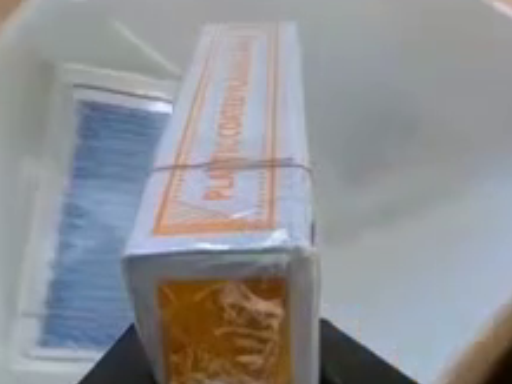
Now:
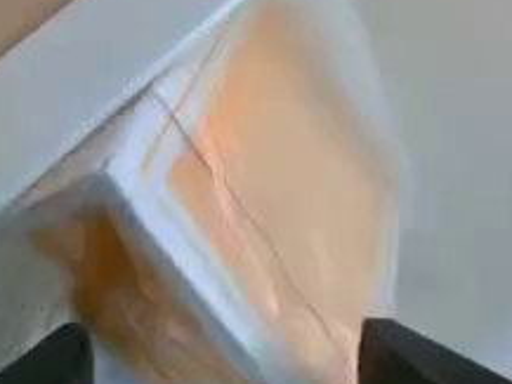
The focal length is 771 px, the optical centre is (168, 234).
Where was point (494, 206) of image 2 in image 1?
[451, 64]
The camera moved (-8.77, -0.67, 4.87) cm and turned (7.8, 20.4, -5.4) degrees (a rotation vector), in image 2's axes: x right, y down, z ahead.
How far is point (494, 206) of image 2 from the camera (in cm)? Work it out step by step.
In image 1: (451, 64)
Lens distortion: small
Without the rotation = (451, 64) rotated by (-7.8, -20.4, 5.4) degrees = (171, 192)
Shift in x = 171 - 494 = -323 px
Pixels from centre = 171 - 168 = 3 px
Depth = (focal length × move right - pixels from centre × move ahead) / shift = (771 × (-8.77) - 3 × 4.87) / (-323) = (-6761.67 - 14.61) / (-323) = -6776.28 / (-323) = 21.0 cm
